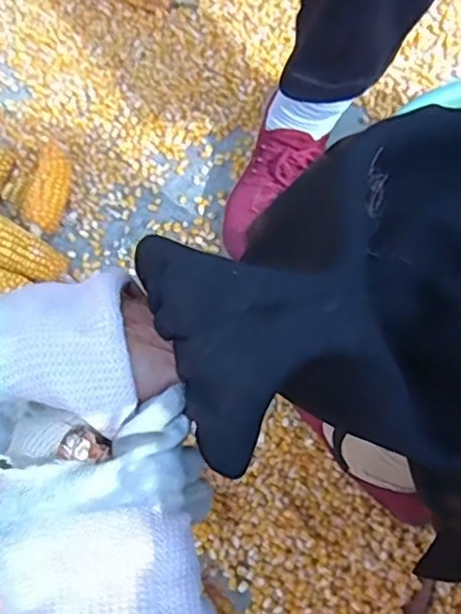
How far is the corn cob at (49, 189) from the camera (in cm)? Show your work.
Edges: (60, 148), (31, 226)
Physical size ≈ 9.6 cm
Apparent size = √((60 - 31)² + (226 - 148)²) = 83 px
Focal length ≈ 630 px
Depth = focal length × physical size / apparent size = 630 × 9.6 / 83 = 72.9 cm
